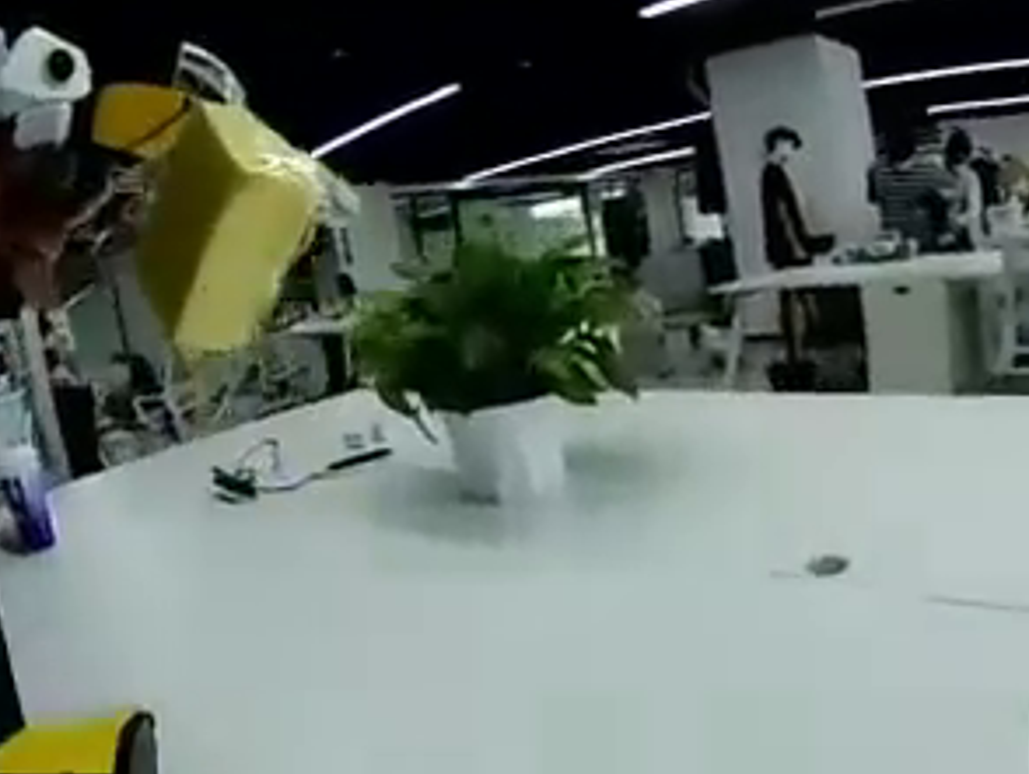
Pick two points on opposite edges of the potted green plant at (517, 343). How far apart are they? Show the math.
Real size ≈ 27.8 cm
Opposite edges: (439, 416), (604, 264)
Apparent size = sqrt((604 - 439)^2 + (416 - 264)^2) = 224 px
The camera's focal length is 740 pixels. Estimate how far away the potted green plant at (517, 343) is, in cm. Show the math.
Depth = focal length * real size / apparent size = 740 * 27.8 / 224 = 91.8 cm
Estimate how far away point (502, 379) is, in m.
0.87
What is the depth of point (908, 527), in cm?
65.0
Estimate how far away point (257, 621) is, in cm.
66.3
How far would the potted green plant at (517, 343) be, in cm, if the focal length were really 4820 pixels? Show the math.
Depth = focal length * real size / apparent size = 4820 * 27.8 / 224 = 598.2 cm
